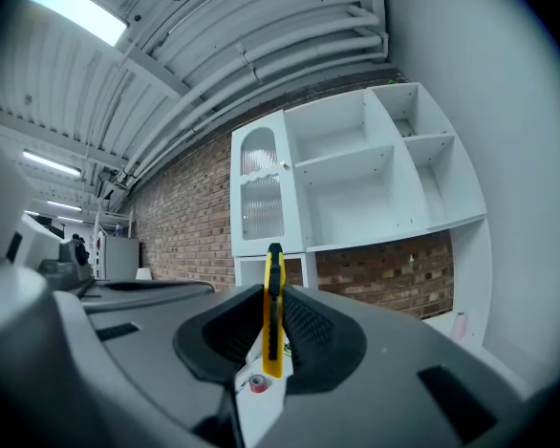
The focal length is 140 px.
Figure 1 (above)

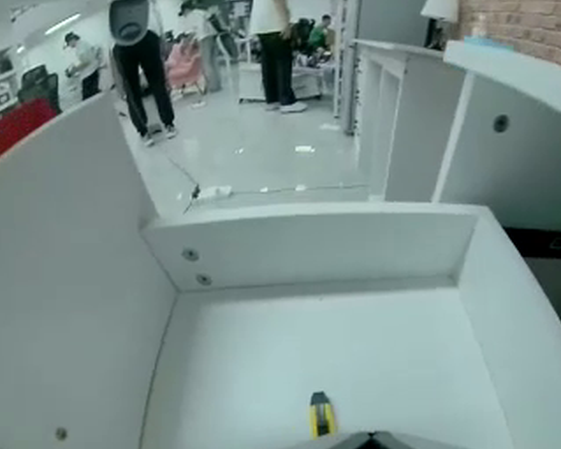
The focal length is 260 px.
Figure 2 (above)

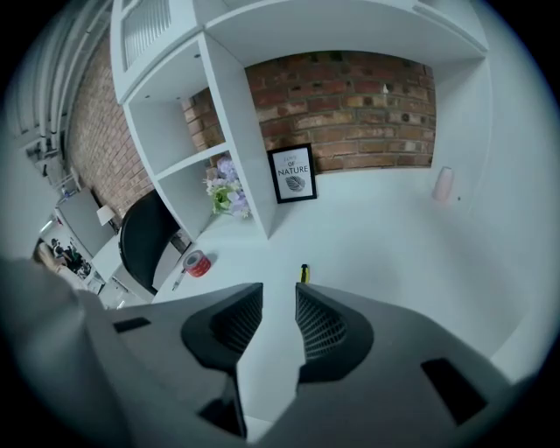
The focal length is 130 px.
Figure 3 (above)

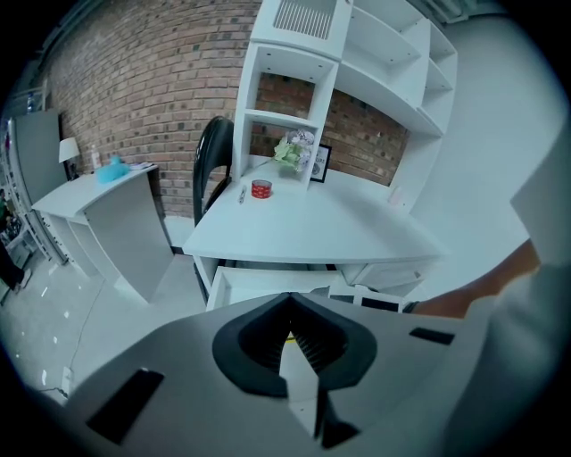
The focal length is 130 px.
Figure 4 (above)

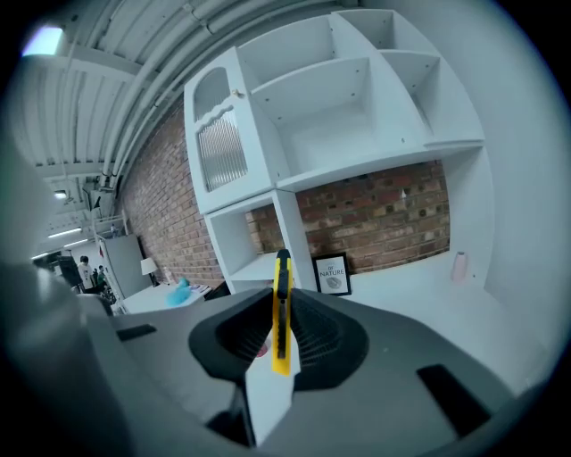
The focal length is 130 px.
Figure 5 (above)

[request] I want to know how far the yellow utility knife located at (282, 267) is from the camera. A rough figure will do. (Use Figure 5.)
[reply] 127mm.
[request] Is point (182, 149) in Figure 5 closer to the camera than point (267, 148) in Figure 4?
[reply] No.
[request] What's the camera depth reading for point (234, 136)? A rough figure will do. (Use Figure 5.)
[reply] 349mm.
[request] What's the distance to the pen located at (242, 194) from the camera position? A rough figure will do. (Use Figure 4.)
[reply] 383mm.
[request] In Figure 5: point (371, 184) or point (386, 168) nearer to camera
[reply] Point (386, 168).
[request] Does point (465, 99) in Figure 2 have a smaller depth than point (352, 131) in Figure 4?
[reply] Yes.
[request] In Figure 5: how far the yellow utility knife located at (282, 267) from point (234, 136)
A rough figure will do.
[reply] 406mm.
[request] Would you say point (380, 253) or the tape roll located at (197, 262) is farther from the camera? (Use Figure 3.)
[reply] The tape roll located at (197, 262).
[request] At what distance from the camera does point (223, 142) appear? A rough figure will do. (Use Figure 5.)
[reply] 367mm.
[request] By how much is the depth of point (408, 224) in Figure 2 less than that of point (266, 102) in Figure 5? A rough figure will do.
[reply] 162mm.
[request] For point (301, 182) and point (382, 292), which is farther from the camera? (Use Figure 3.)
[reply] Point (301, 182).
